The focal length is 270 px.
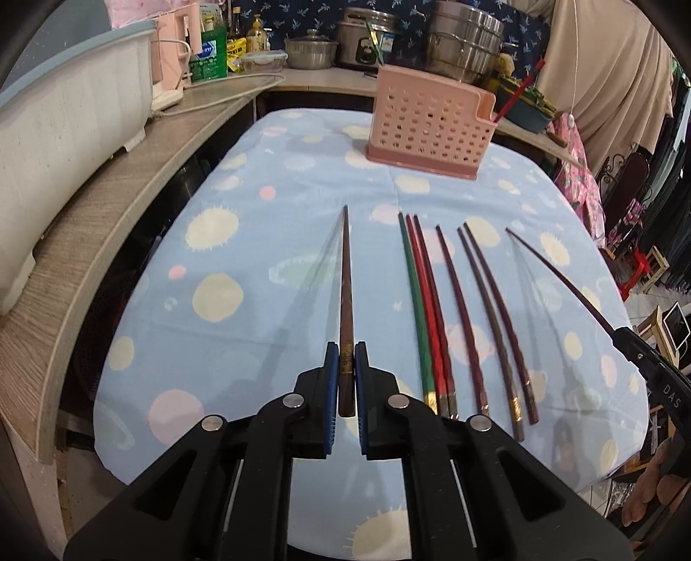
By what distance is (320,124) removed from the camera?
438 mm

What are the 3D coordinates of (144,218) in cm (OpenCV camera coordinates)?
(-43.0, -13.1, 43.2)

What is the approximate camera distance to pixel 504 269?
0.26 meters

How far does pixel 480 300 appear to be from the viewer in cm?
23.5

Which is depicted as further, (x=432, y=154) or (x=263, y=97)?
(x=263, y=97)

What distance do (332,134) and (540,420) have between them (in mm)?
491

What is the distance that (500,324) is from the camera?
0.723 ft

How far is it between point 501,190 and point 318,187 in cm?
30.1

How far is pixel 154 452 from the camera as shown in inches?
4.91

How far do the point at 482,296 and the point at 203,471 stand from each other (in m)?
0.26

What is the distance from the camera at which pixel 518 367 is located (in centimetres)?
19.4

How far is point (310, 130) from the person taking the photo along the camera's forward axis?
16.39 inches

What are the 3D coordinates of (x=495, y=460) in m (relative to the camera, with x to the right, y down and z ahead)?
(0.036, 0.043, 0.045)

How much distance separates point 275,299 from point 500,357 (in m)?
0.20

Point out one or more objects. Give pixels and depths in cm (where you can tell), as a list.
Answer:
- brown stick [346, 276]
- grainy wood-look counter [112, 190]
- chopsticks [462, 310]: 22.3 cm
- basket [428, 121]: 30.4 cm
- table [302, 143]: 38.2 cm

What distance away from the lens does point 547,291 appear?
25.2 cm

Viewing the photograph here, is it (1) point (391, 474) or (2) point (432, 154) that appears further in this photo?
(2) point (432, 154)

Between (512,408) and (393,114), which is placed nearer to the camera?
(512,408)
